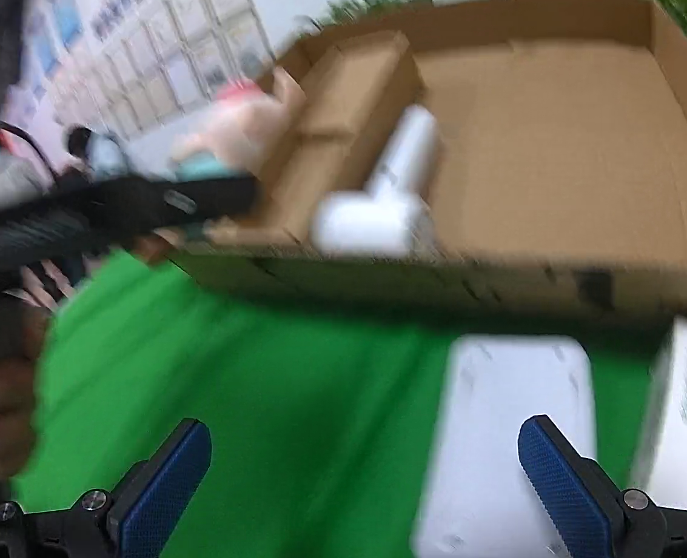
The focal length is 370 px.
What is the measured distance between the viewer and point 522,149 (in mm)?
250

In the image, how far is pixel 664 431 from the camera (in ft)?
0.290

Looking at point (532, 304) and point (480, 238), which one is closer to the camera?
point (532, 304)

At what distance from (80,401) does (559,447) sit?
0.358m

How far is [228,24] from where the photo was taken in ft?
4.227

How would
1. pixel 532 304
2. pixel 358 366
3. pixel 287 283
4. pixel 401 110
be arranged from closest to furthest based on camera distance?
1. pixel 532 304
2. pixel 358 366
3. pixel 287 283
4. pixel 401 110

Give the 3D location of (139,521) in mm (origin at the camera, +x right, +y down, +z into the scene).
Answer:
(-45, 51, 59)

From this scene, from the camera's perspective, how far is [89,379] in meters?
0.288

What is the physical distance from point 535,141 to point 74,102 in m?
3.364

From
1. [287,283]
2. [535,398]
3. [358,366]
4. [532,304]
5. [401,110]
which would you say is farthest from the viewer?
[401,110]

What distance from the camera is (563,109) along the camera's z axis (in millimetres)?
253

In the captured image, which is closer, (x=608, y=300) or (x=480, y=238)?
(x=608, y=300)

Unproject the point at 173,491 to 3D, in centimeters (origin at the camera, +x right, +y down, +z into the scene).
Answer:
(-4.5, 5.3, 7.8)

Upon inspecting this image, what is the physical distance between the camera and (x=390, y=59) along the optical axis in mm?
308

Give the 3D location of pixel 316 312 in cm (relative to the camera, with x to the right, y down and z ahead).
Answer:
(-1.8, 2.3, 25.6)

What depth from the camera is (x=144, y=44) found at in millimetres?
1546

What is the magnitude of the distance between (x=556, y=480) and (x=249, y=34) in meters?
1.685

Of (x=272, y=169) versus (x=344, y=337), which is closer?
(x=344, y=337)

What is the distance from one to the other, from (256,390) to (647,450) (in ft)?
0.689

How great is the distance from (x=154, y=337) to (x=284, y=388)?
160 mm

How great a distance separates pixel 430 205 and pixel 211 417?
205 millimetres

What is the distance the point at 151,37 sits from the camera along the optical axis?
149.2 centimetres

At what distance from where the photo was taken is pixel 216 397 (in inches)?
8.77
